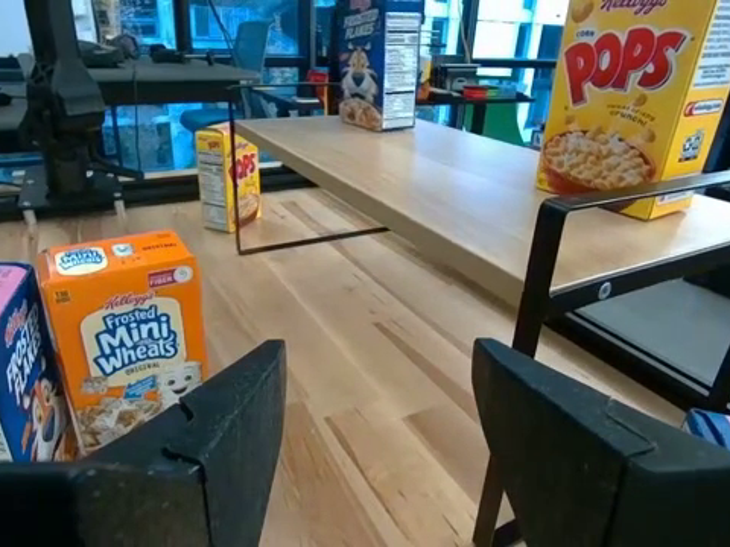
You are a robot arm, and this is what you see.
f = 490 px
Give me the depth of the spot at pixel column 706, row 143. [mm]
Close to 261 mm.
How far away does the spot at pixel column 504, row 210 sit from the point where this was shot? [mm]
Roughly 270 mm.
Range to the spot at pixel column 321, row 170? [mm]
332 mm or so.
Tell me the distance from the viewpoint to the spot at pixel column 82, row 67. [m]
0.581 m, roughly.
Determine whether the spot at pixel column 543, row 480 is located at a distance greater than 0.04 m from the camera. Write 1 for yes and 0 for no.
1
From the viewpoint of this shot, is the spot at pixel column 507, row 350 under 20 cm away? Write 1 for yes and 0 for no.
1
